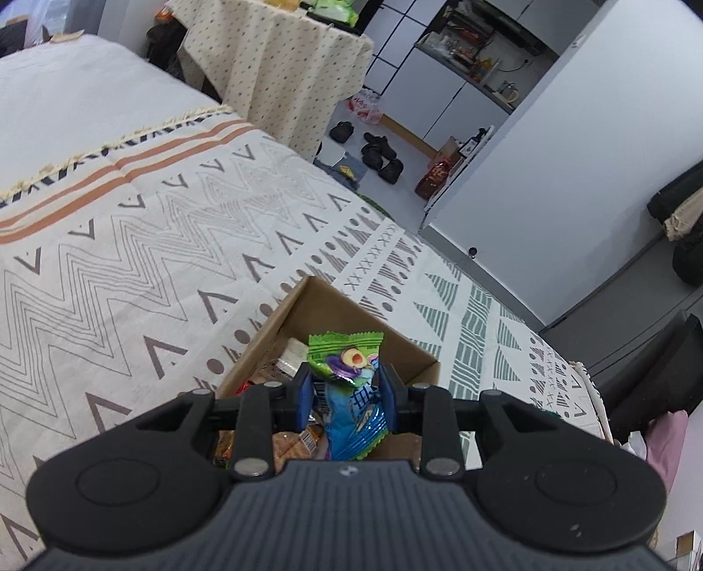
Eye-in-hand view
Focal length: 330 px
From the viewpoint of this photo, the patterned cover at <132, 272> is 293 mm away.
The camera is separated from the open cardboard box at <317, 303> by 301 mm.
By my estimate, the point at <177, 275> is 321 mm from the camera.
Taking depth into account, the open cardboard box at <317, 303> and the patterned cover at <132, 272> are 203 mm apart.
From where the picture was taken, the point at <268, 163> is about 539 mm away.
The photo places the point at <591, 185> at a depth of 1104 mm.
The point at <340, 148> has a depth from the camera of 1727 mm.
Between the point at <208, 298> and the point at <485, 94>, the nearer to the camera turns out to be the point at <208, 298>.
